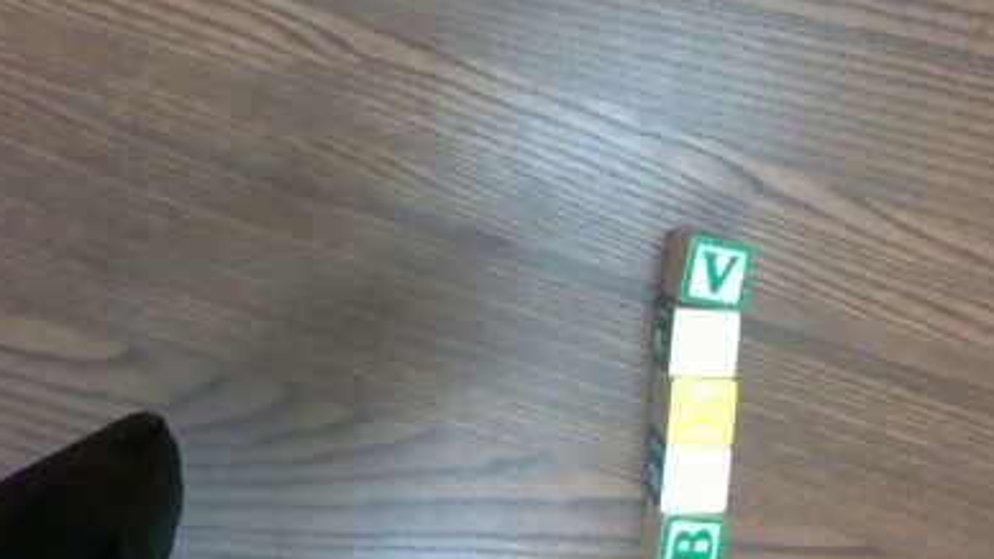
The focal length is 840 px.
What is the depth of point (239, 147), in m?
0.357
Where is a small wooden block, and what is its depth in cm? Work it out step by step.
Location: (698, 332)
Opposite edges: (658, 337), (739, 346)
Apparent span = sqrt((739 - 658)^2 + (346 - 337)^2) = 81 px
Real span ≈ 3.6 cm
Distance from the camera = focal length * real span / apparent span = 840 * 3.6 / 81 = 37.3 cm
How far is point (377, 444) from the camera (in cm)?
37.0
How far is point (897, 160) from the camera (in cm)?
41.5
